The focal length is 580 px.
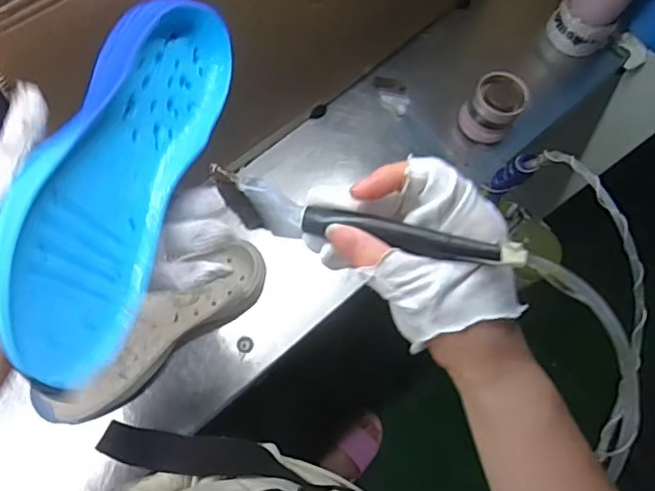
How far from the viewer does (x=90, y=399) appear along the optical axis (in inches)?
23.32

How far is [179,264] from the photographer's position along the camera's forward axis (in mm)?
392

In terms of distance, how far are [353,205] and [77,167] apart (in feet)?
0.547

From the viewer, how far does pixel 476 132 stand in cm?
79.5

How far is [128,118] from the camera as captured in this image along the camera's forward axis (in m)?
0.364

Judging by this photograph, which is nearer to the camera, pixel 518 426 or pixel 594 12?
pixel 518 426

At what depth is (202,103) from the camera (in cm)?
40.3

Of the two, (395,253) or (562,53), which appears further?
(562,53)

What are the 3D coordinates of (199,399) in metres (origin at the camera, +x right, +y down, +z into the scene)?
(-0.145, 0.172, 0.639)

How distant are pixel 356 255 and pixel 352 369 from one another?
1127 millimetres

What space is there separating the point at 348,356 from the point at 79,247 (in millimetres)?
1092

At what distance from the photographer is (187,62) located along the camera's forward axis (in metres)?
0.401

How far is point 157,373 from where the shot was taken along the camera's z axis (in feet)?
2.085

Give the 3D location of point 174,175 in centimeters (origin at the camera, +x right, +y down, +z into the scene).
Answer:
(-10.1, -4.6, 37.5)

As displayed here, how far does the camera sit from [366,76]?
2.681 ft

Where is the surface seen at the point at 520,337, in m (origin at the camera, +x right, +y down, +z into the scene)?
(0.099, 0.048, 0.308)

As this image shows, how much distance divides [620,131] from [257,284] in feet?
2.263

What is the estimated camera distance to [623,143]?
3.313ft

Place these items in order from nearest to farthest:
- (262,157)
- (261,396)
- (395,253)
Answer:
(395,253) → (261,396) → (262,157)

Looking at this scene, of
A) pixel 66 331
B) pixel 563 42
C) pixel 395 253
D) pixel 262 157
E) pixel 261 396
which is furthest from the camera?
pixel 563 42

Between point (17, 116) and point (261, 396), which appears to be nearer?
point (17, 116)

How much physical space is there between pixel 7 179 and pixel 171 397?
374 millimetres

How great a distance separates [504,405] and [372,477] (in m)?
1.122
